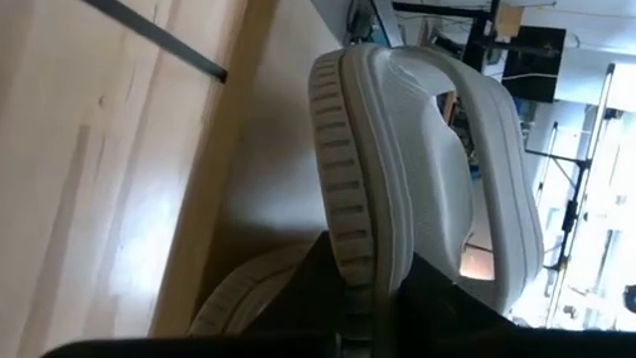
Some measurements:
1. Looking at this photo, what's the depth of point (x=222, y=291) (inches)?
Approx. 4.6 inches
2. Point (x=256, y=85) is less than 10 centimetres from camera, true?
No
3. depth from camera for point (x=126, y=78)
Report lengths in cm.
Approx. 27.2 centimetres
